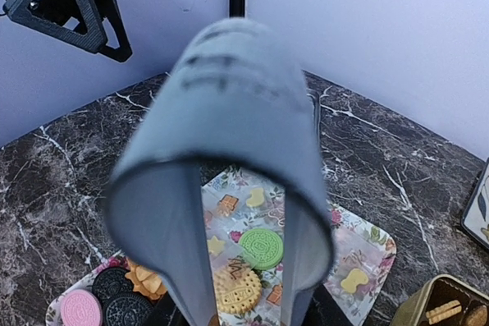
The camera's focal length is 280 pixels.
Horizontal move in the image needed to bring the pink cookie at [81, 312] to the gold tin at [444, 288]: right.
With the tan cookie at [444, 312] as reference, camera depth of the green cookie at [262, 243]: farther.
The green cookie at [262, 243], compared to the tan cookie at [444, 312], appears on the left side in the image.
